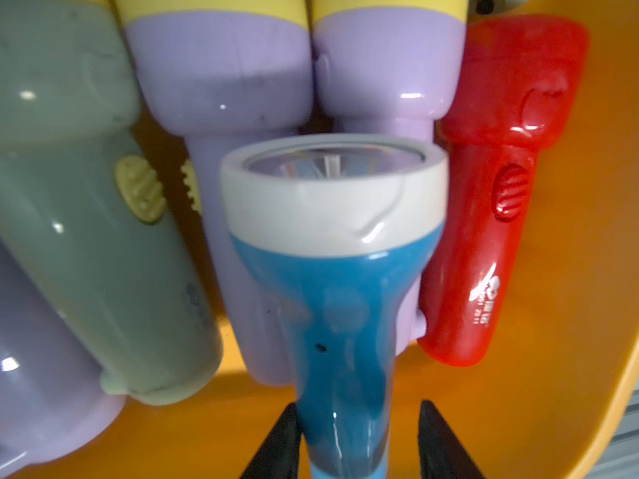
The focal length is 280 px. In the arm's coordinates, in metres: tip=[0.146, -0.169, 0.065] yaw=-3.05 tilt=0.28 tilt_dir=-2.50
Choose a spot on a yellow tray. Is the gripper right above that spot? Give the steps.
Yellow tray: at (628, 175)
Spot straight below the gripper: (360, 405)
Offset right in the picture ≈ 0.084 m
Offset up in the picture ≈ 0.070 m
Picture right, in the arm's axes = (cos(yaw), sin(yaw)) = (cos(-3.05), sin(-3.05)) = (-0.996, -0.091)
Picture up, in the arm's axes = (-sin(yaw), cos(yaw)) = (0.091, -0.996)
Move = offset right * picture right + offset up * picture up = 0.084 * (-0.996, -0.091) + 0.070 * (0.091, -0.996) = (-0.077, -0.077) m
Target = tip + move = (0.146, -0.169) + (-0.077, -0.077) = (0.069, -0.246) m
Length of the move = sqrt((-0.077)^2 + (-0.077)^2) = 0.109 m
Lined up (within 0.02 m)? 0.109 >= 0.02, so no
